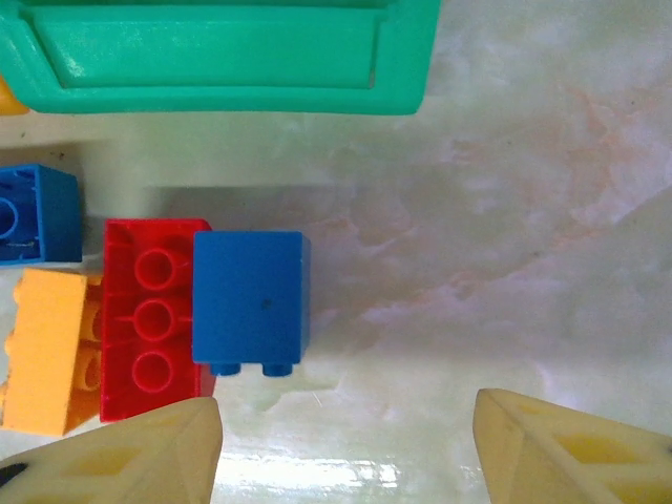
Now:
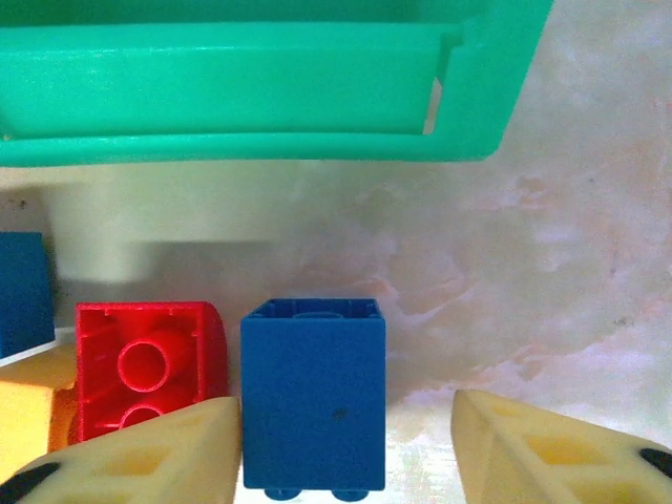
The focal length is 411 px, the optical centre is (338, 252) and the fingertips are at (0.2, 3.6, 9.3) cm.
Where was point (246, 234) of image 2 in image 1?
[239, 181]
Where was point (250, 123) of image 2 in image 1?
[240, 79]
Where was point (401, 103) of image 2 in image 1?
[350, 65]
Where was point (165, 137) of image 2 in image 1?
[174, 88]
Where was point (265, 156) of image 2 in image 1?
[250, 108]
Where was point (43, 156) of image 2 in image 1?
[84, 103]
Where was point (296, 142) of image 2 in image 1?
[274, 93]
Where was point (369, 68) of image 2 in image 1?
[325, 38]
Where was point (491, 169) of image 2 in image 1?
[431, 134]
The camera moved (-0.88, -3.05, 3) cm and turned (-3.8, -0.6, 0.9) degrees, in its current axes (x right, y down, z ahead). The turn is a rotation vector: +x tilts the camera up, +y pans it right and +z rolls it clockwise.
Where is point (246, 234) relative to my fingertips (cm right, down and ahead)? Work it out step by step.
Same point in image 1: (239, 181)
Lens distortion: small
Without the rotation = (239, 181) rotated by (3.8, 0.6, -0.9) degrees = (241, 154)
Disparity in y = 154 - 234 = -80 px
Pixels from centre = 154 - 252 = -98 px
Depth = (focal length * move down - pixels from centre * move ahead) / disparity = (411 * (-3.05) - (-98) * 3) / (-80) = (-1253.55 - (-294)) / (-80) = -959.55 / (-80) = 12.0 cm
Right of the camera = (x - centre x) * depth / focal length = (246 - 338) * 12.0 / 411 = -2.7 cm
Down from the camera = (y - centre y) * depth / focal length = (234 - 252) * 12.0 / 411 = -0.5 cm
Offset = (right, down, depth) - fingertips = (-2.7, -0.5, 12.0) - (0.2, 3.6, 9.3) = (-2.9, -4.1, 2.7) cm
Between the fingers? no
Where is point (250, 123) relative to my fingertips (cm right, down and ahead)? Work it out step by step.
Same point in image 1: (240, 79)
Lens distortion: small
Without the rotation = (240, 79) rotated by (3.8, 0.6, -0.9) degrees = (239, 48)
Disparity in y = 48 - 123 = -75 px
Pixels from centre = 48 - 252 = -204 px
Depth = (focal length * move down - pixels from centre * move ahead) / disparity = (411 * (-3.05) - (-204) * 3) / (-75) = (-1253.55 - (-612)) / (-75) = -641.55 / (-75) = 8.6 cm
Right of the camera = (x - centre x) * depth / focal length = (250 - 338) * 8.6 / 411 = -1.8 cm
Down from the camera = (y - centre y) * depth / focal length = (123 - 252) * 8.6 / 411 = -2.7 cm
Offset = (right, down, depth) - fingertips = (-1.8, -2.7, 8.6) - (0.2, 3.6, 9.3) = (-2.0, -6.3, -0.7) cm
Between the fingers? no
